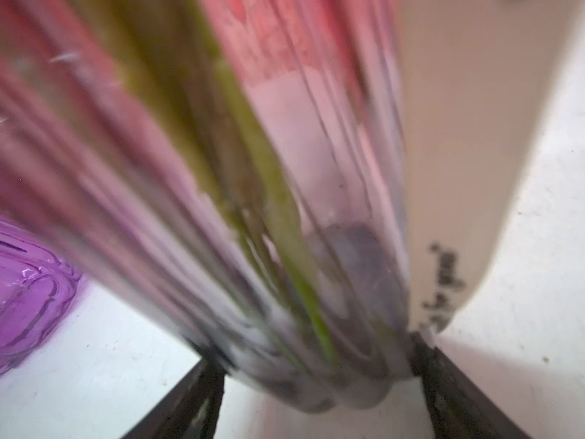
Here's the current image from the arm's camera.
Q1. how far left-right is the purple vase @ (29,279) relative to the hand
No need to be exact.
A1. 19 centimetres to the left

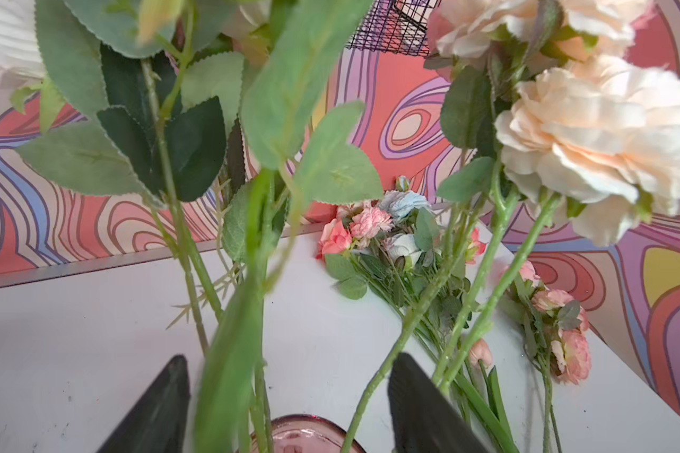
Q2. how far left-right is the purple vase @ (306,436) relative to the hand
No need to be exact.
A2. 1 centimetre to the right

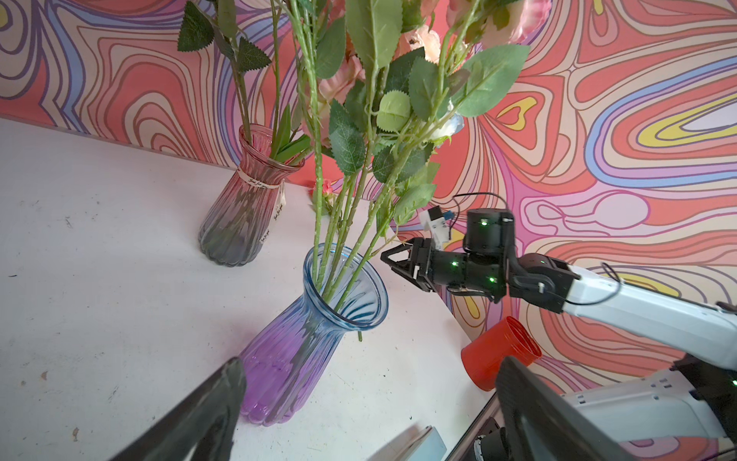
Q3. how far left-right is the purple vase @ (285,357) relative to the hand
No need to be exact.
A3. 9 centimetres to the left

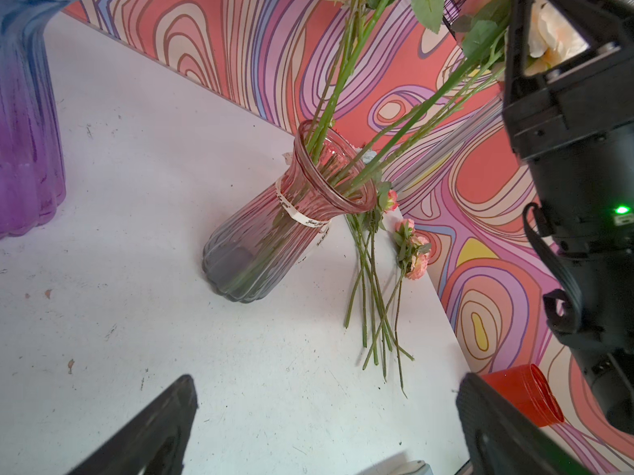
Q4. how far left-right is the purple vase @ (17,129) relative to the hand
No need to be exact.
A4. 21 centimetres to the left

